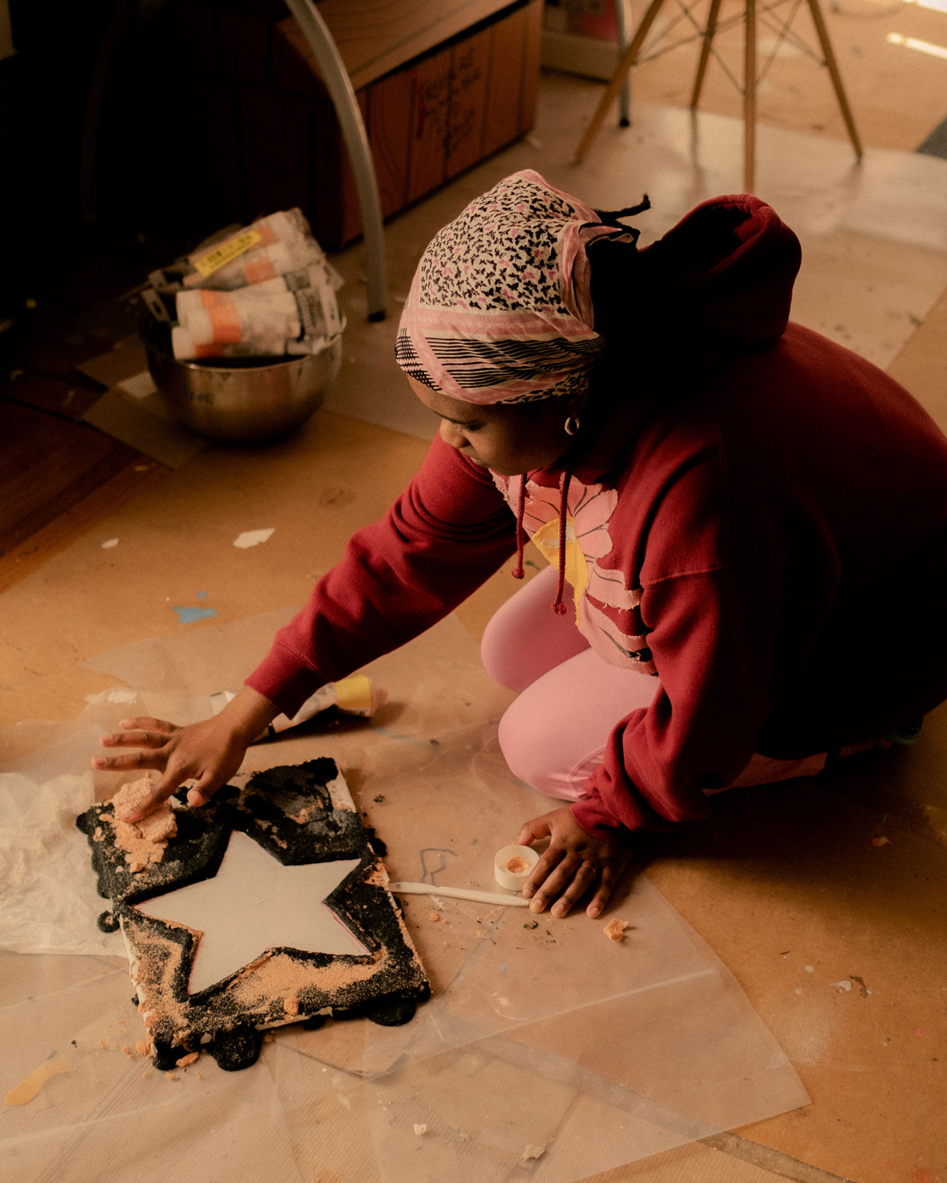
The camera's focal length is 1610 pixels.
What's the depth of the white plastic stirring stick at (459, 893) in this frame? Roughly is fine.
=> ~187cm
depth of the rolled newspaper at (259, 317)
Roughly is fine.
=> ~243cm
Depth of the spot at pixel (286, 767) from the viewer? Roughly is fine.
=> ~197cm
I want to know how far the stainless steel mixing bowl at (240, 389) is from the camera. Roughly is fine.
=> ~245cm
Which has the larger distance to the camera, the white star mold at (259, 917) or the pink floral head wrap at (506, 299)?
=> the white star mold
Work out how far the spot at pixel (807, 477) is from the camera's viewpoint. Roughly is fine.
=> ~157cm
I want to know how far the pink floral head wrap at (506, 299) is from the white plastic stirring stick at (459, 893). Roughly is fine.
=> ~74cm
